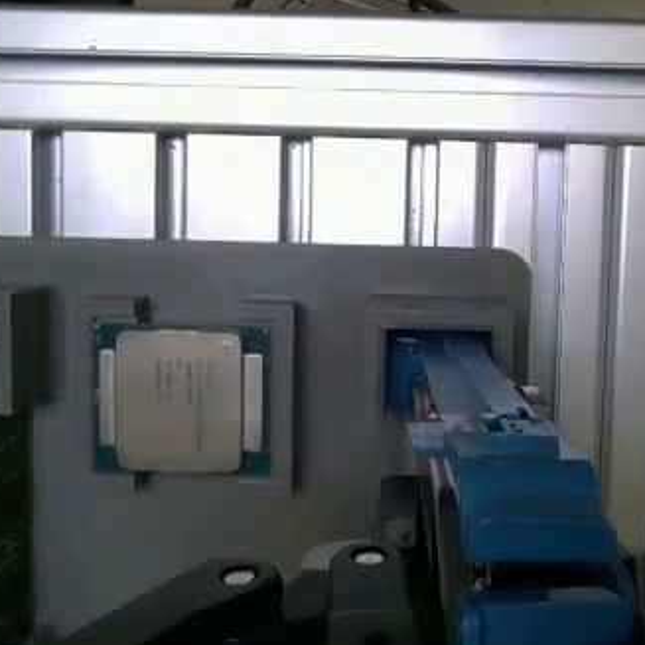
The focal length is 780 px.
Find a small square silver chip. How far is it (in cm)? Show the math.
Position in the image: (178, 375)
Edge pixels: (178, 330), (178, 472)
Size in the image = 472 - 330 = 142 px
True size: about 4.2 cm
Distance = focal length * true size / size in the image = 780 * 4.2 / 142 = 23.1 cm
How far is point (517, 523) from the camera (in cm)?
10.0
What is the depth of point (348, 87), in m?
0.245
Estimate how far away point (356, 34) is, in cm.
24.4
